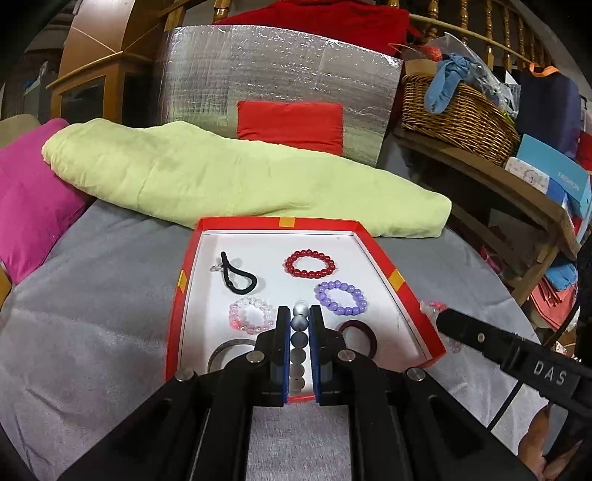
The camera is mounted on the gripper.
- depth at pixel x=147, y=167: 286 millimetres.
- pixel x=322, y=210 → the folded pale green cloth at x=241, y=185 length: 145 millimetres.
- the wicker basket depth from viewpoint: 460 millimetres.
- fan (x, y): No fan in view.
